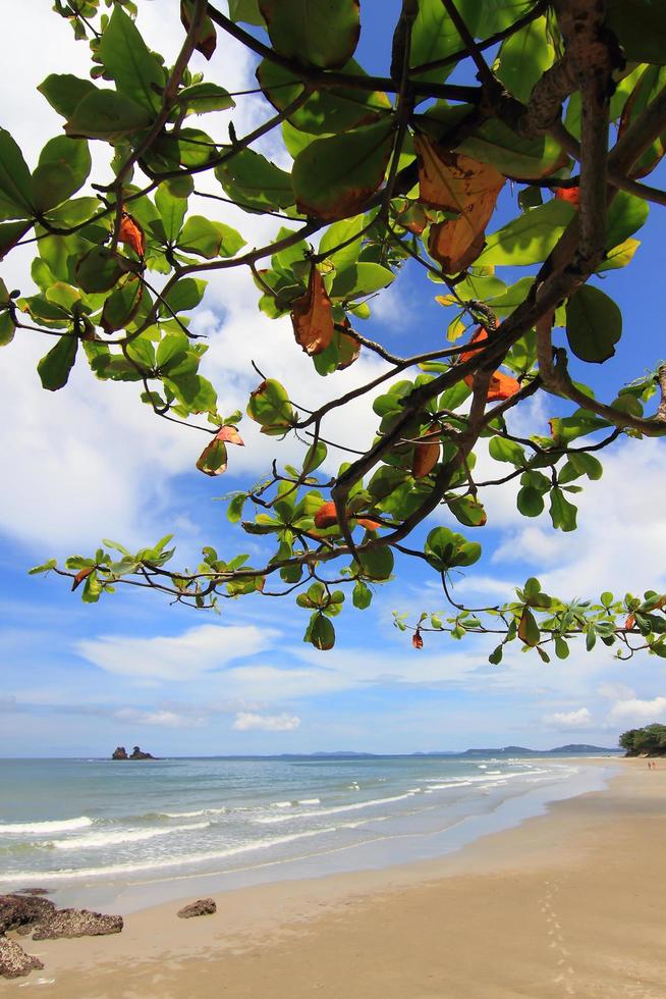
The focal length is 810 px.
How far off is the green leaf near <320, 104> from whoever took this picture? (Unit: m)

Looks like 1.29 m.

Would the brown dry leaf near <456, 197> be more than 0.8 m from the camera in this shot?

Yes.

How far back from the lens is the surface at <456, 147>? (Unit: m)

Looks like 1.28 m.

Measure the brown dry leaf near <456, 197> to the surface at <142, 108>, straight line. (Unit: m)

Roughly 0.53 m.

